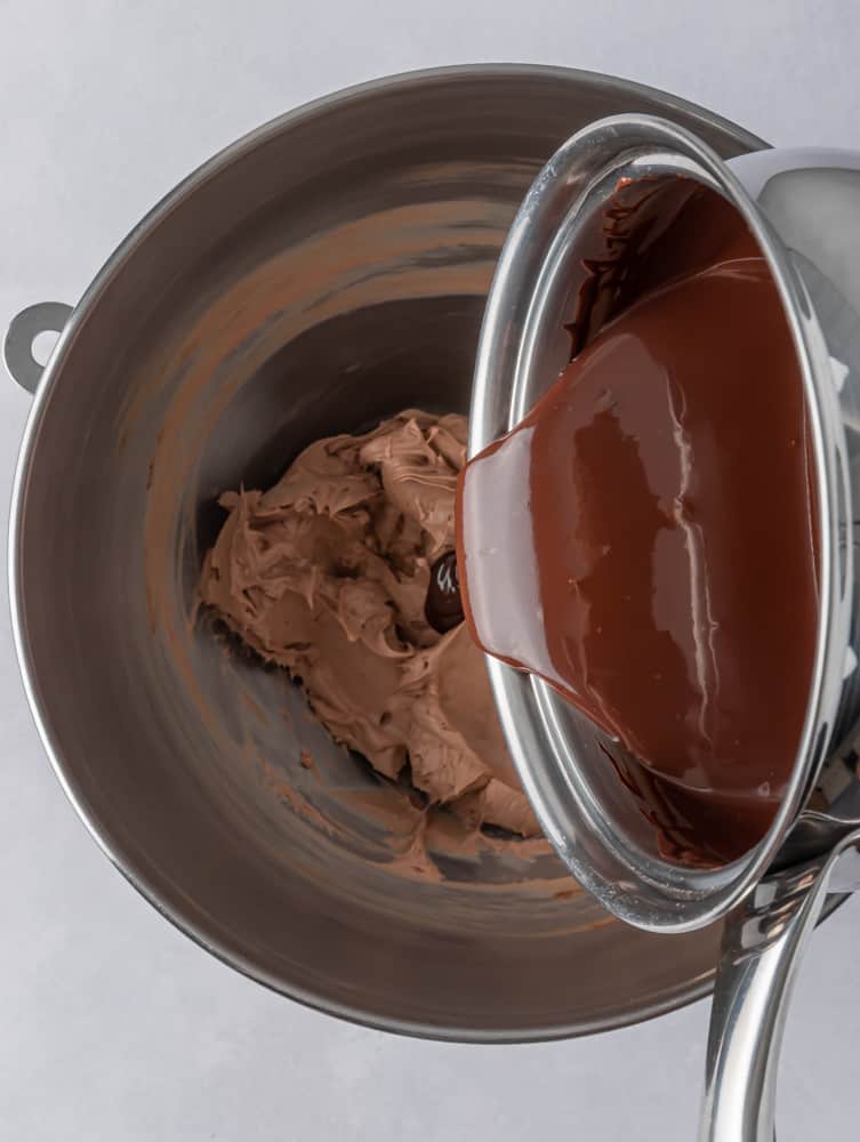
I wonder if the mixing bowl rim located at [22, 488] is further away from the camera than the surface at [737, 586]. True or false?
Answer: True.
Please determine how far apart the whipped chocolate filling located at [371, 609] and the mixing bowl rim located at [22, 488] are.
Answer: 3.8 in.
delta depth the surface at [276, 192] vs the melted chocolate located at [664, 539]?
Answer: 2.0 in.
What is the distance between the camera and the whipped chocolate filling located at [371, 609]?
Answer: 16.6 in.
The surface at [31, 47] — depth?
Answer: 18.4 in.
